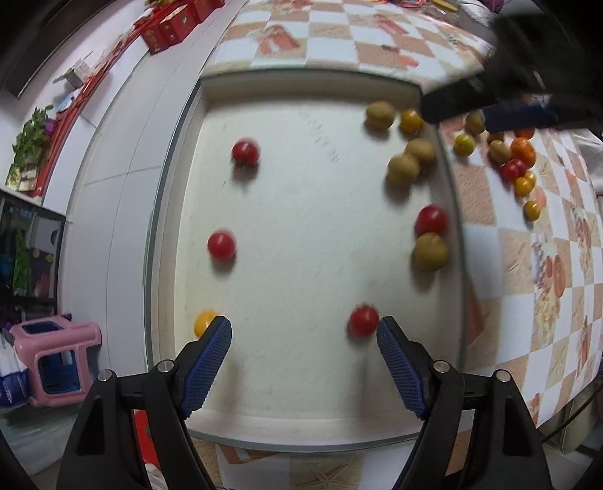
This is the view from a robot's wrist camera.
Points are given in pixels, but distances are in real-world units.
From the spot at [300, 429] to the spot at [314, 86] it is 28.3 centimeters.
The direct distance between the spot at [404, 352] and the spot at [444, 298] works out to 9.3 centimeters.
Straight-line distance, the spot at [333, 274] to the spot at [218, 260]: 7.8 centimeters.
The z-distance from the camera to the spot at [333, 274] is 15.6 centimeters.
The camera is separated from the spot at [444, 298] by 14.8 centimeters.
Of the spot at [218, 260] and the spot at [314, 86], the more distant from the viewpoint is the spot at [314, 86].
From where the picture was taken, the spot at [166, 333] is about 14.0 centimeters away.
